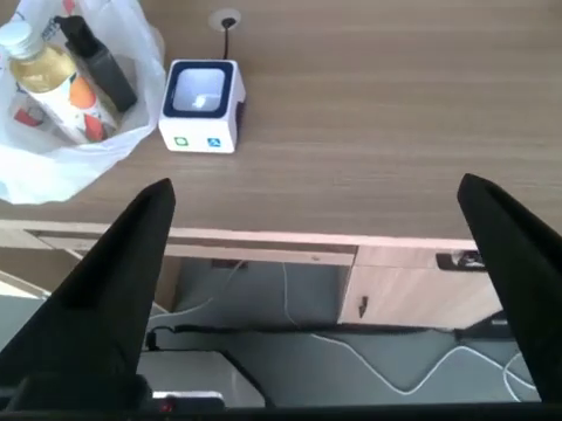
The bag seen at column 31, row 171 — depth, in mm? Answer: 430
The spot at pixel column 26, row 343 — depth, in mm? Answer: 70
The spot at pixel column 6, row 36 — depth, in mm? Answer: 395
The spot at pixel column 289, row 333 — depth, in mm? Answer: 1092
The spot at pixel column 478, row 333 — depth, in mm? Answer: 1039
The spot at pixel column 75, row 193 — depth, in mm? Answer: 475
